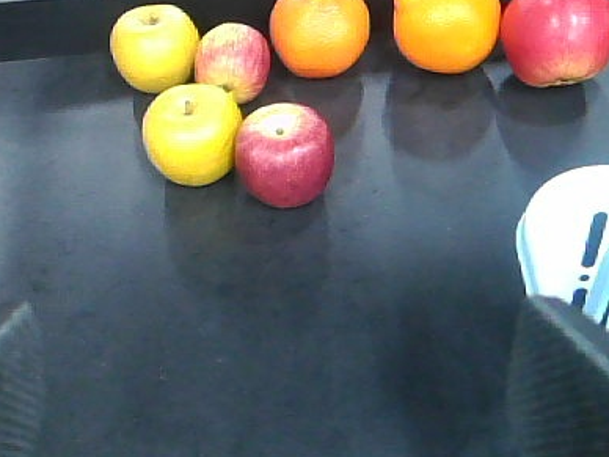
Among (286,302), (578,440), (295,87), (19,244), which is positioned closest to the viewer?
(578,440)

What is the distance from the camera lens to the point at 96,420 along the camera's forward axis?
1.651ft

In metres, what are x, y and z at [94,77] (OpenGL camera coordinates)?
(-0.203, 0.146, -0.739)

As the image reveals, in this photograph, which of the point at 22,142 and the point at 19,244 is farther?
the point at 22,142

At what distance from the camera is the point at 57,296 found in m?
0.57

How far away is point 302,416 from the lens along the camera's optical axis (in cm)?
49.8

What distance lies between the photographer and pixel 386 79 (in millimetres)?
714

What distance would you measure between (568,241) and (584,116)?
0.26m

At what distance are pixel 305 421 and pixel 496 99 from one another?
343mm

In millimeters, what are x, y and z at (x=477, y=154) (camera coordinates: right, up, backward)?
(142, 61, -642)

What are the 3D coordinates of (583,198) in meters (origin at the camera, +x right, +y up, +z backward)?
(0.147, 0.016, -0.420)

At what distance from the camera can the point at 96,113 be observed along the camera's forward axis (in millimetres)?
703

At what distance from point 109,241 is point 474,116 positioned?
0.32m

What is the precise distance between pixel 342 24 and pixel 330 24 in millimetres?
12

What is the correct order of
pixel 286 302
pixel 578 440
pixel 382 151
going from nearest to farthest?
pixel 578 440, pixel 286 302, pixel 382 151

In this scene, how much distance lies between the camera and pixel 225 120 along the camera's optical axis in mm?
602

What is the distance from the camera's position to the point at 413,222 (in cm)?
59.8

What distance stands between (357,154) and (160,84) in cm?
18.9

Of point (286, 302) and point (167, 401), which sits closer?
point (167, 401)

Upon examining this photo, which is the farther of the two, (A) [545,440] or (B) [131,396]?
(B) [131,396]

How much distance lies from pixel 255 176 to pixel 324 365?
14.8 cm

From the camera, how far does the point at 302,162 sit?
0.57m

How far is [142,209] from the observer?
62.1cm
